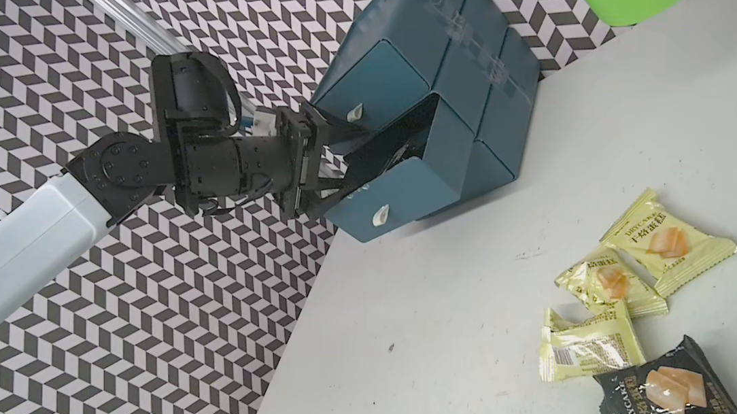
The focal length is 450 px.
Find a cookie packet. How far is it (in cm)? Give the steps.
Position in the image: (670, 247)
Edges: (629, 207), (701, 273)
Apparent size = √((701 - 629)² + (273 - 207)²) = 98 px
True size ≈ 7.0 cm
Depth = focal length · true size / apparent size = 450 · 7.0 / 98 = 32.1 cm
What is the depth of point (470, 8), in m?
0.561
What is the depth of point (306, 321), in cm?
75.5
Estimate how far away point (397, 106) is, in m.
0.519
